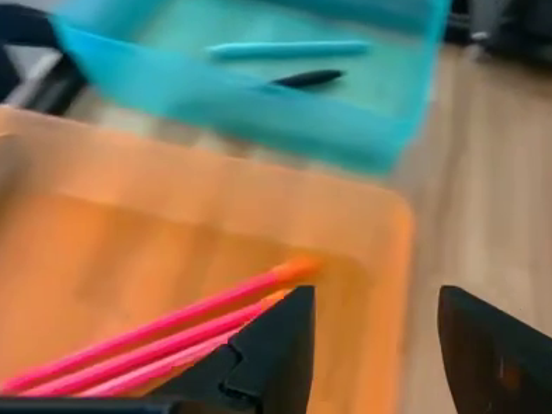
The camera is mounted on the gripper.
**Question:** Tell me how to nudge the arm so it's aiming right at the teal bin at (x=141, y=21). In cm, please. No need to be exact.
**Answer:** 18 cm left / 9 cm up

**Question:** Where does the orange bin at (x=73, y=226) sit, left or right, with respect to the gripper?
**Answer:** left

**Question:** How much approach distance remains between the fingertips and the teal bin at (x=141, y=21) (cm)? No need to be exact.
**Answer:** 32 cm

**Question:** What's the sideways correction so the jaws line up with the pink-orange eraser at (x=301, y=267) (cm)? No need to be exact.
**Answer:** 4 cm left

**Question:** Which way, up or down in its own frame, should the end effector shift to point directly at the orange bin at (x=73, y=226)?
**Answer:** down

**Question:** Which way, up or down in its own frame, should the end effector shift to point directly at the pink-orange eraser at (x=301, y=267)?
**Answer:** down

